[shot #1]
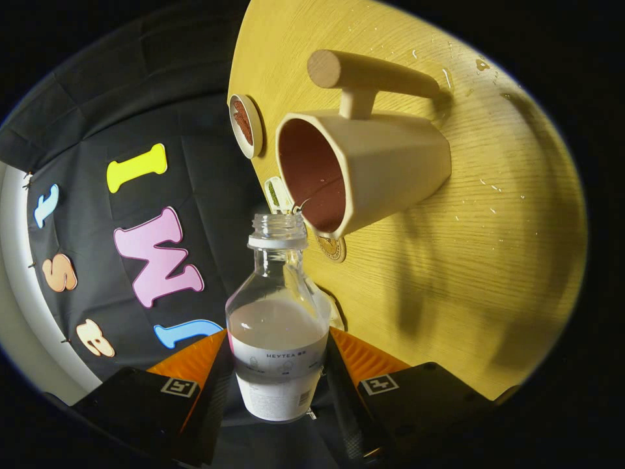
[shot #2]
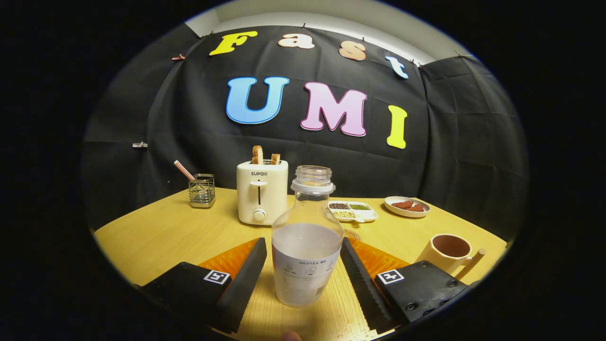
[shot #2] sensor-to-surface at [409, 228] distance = 353 mm
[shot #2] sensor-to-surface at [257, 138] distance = 624 mm
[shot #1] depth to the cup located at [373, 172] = 87 mm
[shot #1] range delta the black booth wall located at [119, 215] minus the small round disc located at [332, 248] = 186 mm
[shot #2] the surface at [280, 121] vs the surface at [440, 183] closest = the surface at [280, 121]
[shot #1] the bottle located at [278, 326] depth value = 96 mm
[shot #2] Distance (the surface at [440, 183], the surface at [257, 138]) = 1163 mm
